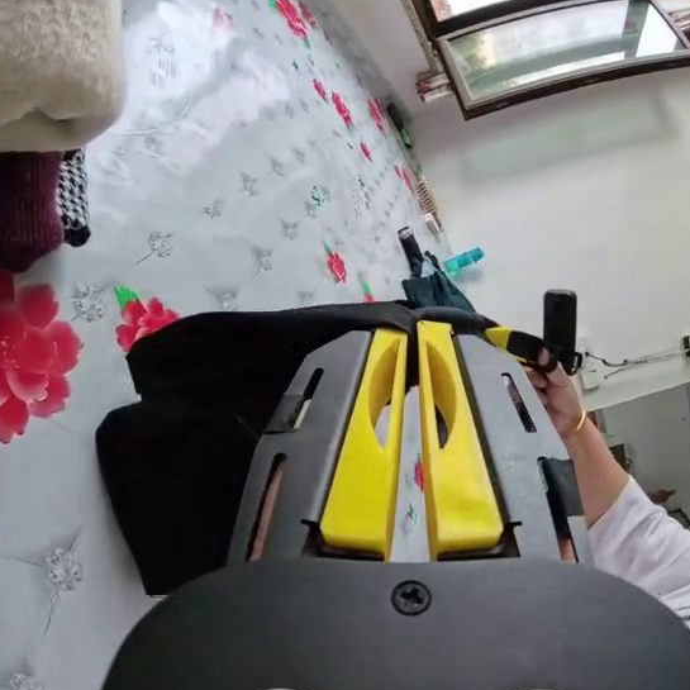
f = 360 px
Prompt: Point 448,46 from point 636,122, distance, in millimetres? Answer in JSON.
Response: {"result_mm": 1270}

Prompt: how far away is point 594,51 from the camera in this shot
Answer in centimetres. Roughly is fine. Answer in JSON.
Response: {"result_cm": 133}

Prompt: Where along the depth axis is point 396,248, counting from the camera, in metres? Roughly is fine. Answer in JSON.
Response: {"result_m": 1.25}

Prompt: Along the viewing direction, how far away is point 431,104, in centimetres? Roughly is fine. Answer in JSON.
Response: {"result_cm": 198}

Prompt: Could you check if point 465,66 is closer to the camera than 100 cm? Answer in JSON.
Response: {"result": false}

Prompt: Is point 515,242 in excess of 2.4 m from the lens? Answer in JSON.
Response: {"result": false}

